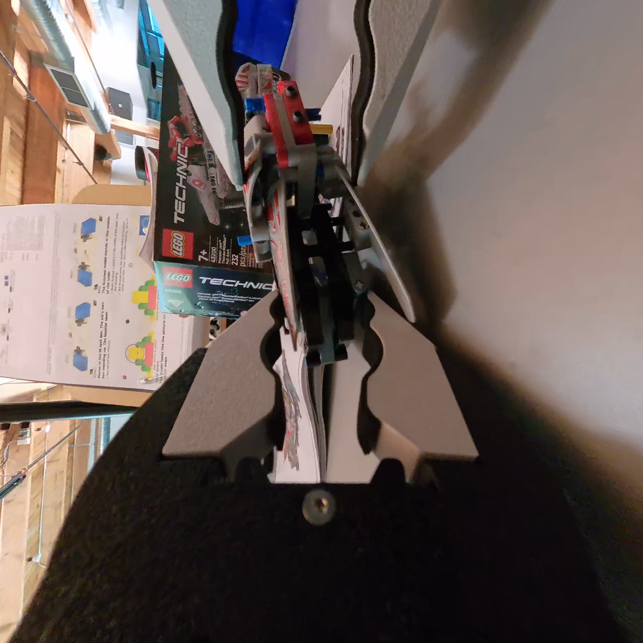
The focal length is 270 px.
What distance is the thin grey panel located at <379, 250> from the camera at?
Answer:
11.6 cm
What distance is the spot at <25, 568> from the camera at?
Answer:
416.1 cm
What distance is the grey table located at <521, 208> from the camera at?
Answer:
8.2 cm
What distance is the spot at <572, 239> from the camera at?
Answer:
7.0 cm
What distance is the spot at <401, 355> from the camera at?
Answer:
9.1 cm
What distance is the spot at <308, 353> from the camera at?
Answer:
13.6 cm
